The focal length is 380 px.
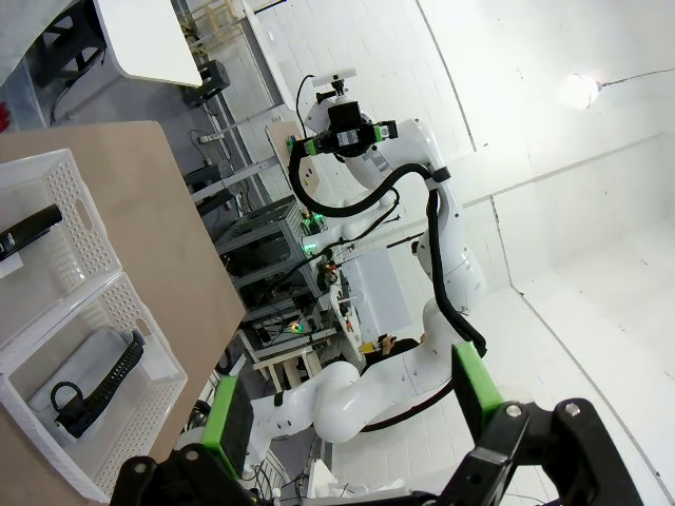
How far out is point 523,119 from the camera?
3.685 meters

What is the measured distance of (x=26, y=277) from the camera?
0.401 meters

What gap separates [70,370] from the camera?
1.396 ft

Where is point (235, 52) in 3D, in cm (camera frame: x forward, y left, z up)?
(357.5, 110.2, 220.4)

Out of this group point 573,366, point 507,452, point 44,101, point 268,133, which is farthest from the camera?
point 573,366

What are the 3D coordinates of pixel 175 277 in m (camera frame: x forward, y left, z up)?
(0.794, 0.361, -0.041)

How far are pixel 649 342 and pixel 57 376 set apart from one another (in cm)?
397.9

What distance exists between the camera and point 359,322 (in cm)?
274.1

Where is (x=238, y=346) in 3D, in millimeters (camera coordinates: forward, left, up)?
(2760, 752, -654)

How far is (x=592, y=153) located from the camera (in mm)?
3748

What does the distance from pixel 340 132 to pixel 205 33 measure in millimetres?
3715

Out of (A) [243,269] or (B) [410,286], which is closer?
(A) [243,269]

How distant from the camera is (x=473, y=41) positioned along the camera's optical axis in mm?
3381

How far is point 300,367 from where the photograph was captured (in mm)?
3180

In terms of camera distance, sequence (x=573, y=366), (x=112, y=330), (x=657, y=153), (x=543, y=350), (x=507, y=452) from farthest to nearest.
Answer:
1. (x=657, y=153)
2. (x=543, y=350)
3. (x=573, y=366)
4. (x=112, y=330)
5. (x=507, y=452)

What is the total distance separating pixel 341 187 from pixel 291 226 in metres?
1.442

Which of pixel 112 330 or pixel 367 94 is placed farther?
pixel 367 94

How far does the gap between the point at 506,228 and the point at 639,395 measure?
250.1 cm

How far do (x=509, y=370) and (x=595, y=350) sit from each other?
87.1 centimetres

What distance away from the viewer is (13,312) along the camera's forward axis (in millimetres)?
361

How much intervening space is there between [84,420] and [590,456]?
467 mm

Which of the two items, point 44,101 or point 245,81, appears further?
point 245,81

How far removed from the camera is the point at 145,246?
715 mm
